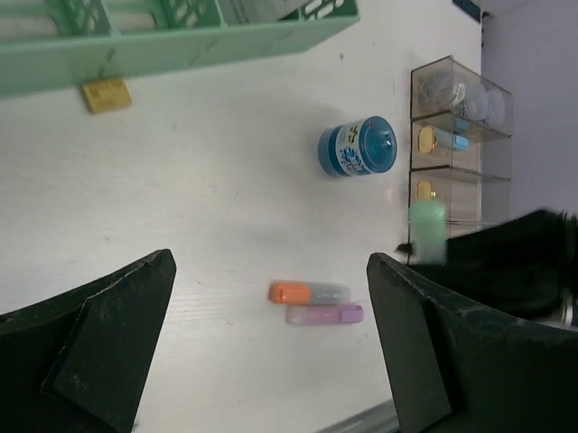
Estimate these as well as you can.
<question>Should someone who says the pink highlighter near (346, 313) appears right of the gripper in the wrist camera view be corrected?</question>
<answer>No.</answer>
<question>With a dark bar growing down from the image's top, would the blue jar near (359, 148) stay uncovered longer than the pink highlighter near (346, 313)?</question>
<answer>No.</answer>
